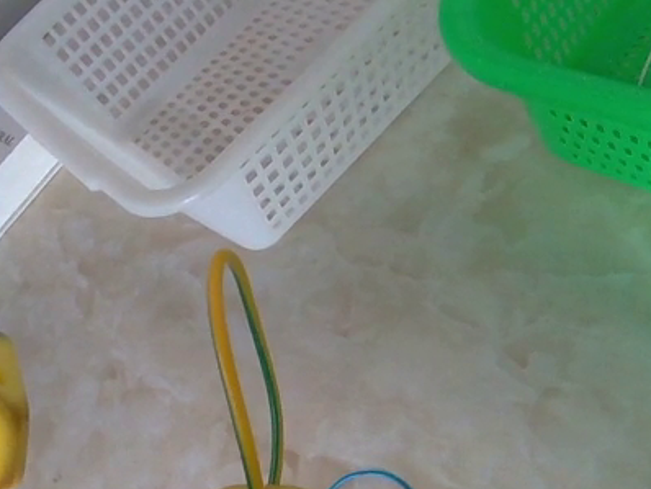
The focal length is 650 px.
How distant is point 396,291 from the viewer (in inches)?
13.34

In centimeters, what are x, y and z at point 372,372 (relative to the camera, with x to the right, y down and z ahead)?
(2.2, 6.3, 31.8)

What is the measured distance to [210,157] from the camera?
440 mm

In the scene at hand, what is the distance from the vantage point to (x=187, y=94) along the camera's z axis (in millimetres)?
488

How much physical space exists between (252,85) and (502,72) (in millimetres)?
237

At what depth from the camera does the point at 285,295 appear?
362mm

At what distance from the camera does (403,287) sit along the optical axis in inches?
13.37

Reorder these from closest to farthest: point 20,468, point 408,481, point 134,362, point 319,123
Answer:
point 20,468 → point 408,481 → point 319,123 → point 134,362

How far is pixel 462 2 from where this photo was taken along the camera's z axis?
0.298 meters

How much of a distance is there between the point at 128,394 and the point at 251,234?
118 millimetres

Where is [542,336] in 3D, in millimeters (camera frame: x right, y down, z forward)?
(97, 42, 301)

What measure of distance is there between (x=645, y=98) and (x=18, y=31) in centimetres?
38.6

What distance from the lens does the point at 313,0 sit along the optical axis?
0.496m

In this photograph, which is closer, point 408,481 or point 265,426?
point 408,481

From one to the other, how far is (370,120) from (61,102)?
0.225 metres

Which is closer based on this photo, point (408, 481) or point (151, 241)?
point (408, 481)

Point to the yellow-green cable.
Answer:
(231, 370)

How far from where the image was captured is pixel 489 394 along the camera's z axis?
29.4cm
